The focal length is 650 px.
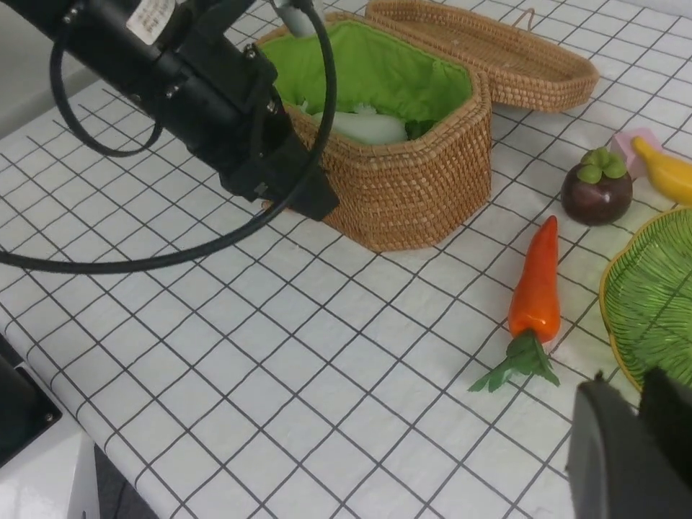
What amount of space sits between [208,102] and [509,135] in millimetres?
453

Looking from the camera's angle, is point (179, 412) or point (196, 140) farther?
point (179, 412)

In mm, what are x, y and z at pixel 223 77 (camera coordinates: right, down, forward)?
(-65, -97, 355)

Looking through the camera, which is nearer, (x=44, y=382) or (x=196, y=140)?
(x=196, y=140)

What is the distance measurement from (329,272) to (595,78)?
34.5 cm

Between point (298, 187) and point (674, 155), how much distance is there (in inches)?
18.42

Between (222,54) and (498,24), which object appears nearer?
(222,54)

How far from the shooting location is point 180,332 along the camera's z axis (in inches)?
24.44

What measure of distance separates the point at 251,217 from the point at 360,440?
0.965 ft

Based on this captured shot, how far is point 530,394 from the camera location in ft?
1.694

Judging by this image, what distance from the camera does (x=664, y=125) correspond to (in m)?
0.696

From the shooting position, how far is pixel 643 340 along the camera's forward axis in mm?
528

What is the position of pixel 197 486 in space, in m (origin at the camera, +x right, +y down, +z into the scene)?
(-0.116, 0.178, 0.516)

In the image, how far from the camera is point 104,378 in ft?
1.971

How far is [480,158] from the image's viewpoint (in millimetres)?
605

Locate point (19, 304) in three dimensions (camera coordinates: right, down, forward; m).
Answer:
(-0.332, 0.046, 0.683)

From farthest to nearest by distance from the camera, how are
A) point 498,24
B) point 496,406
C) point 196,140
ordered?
point 498,24 → point 496,406 → point 196,140

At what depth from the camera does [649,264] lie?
0.562 metres

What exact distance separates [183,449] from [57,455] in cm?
11.9

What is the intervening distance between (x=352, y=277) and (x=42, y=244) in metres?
0.359

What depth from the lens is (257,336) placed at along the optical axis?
0.602 m

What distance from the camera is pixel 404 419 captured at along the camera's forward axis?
20.53 inches

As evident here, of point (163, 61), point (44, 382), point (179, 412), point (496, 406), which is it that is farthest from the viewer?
point (44, 382)
